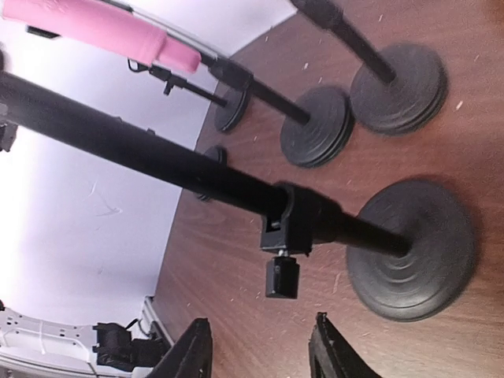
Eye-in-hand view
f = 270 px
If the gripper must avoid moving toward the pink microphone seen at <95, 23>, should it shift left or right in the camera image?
right
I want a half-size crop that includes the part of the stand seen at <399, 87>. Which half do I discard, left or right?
left
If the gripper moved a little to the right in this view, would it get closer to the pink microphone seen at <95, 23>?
no
